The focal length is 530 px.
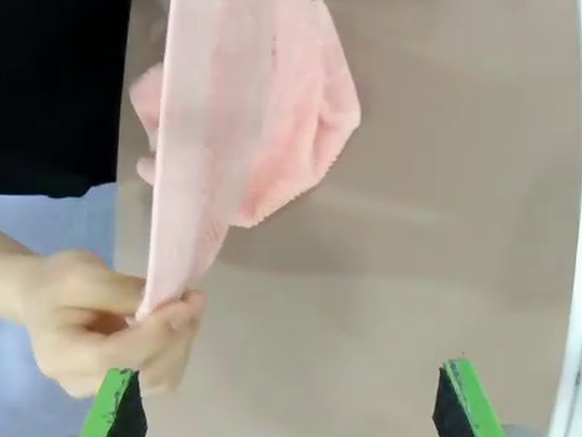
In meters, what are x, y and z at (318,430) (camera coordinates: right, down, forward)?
(0.035, 0.269, 0.639)

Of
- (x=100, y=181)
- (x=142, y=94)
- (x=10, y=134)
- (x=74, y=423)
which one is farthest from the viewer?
(x=74, y=423)

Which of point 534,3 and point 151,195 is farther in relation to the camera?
point 151,195

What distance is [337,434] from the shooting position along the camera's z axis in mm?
631

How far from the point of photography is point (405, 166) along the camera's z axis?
0.596m

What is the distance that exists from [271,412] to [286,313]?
0.137 meters

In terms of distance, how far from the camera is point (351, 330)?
623 millimetres

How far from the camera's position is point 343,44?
0.617 meters

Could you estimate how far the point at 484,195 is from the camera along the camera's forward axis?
1.863 feet

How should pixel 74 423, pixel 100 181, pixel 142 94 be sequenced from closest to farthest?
pixel 142 94 < pixel 100 181 < pixel 74 423

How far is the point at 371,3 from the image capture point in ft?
1.979

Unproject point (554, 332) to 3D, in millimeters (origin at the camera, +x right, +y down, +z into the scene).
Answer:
(299, 128, 543)

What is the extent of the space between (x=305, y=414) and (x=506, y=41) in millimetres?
514

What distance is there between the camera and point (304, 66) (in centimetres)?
57.8

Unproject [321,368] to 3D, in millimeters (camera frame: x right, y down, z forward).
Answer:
(38, 185, 636)

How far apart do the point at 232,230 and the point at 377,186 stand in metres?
0.191

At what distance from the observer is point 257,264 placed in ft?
2.164

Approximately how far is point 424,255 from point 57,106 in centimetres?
50.3

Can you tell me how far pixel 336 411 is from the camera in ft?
2.071

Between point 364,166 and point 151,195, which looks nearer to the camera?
point 364,166

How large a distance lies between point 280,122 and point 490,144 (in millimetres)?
238

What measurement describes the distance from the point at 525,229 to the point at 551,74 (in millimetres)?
180

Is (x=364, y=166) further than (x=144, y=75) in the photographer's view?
No
